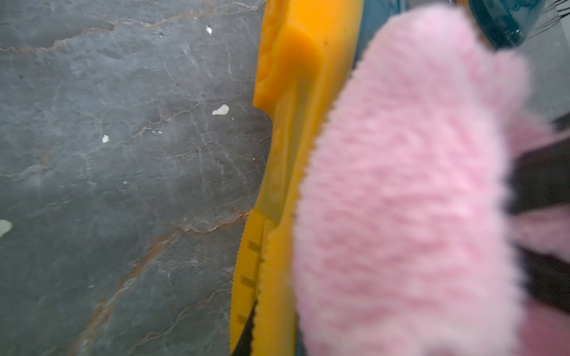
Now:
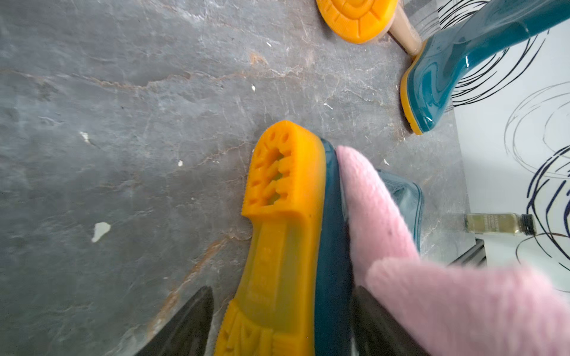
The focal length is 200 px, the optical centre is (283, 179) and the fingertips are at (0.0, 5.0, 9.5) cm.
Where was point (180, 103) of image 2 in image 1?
[101, 63]
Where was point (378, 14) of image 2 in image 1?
out of view
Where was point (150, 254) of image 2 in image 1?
[68, 257]
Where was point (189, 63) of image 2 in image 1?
[112, 11]
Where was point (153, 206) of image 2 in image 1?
[70, 195]
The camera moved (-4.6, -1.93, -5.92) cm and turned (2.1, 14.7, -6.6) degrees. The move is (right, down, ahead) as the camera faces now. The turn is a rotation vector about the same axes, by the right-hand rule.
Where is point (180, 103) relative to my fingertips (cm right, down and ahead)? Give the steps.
In image 1: (101, 63)
Lens distortion: small
Without the rotation = (101, 63) rotated by (-2.1, -14.7, 6.6) degrees = (5, 7)
Disparity in x = 5 − 180 = -175 px
Pixels from centre = 5 − 283 = -278 px
Depth = (focal length × move right − pixels from centre × move ahead) / disparity = (200 × (-4.6) − (-278) × (-5.92)) / (-175) = (-920 − 1645.76) / (-175) = -2565.76 / (-175) = 14.7 cm
Right of the camera ≈ -7.6 cm
Down from the camera ≈ -5.3 cm
Offset = (right, down, depth) − fingertips = (-7.6, -5.3, 14.7) − (0.0, 5.0, 9.5) = (-7.6, -10.3, 5.2) cm
Between the fingers? no
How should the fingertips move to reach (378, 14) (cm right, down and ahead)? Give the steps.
In image 1: out of view, so can't triangulate
Depth ≈ 20.4 cm
Right of the camera ≈ 9.8 cm
Down from the camera ≈ -15.9 cm
Offset = (right, down, depth) − fingertips = (9.8, -15.9, 20.4) − (0.0, 5.0, 9.5) = (9.8, -20.9, 10.9) cm
Between the fingers? no
